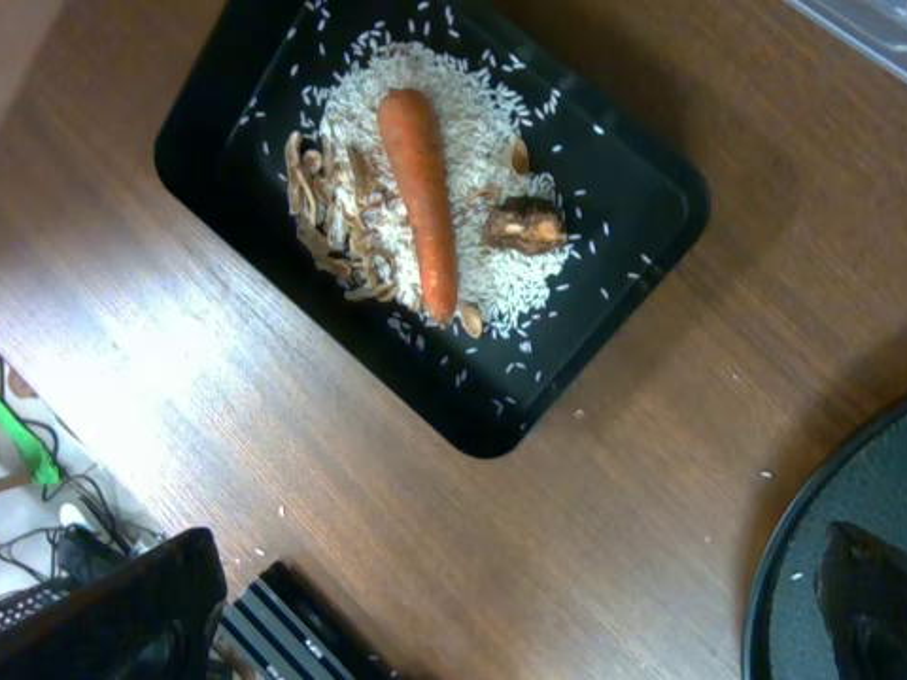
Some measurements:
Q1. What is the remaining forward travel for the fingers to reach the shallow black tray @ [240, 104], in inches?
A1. 12.8 inches ahead.

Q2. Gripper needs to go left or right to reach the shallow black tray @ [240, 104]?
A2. Should be left.

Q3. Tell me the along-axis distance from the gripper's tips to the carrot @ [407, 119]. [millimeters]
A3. Something like 266 millimeters.

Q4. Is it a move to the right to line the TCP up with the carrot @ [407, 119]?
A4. no

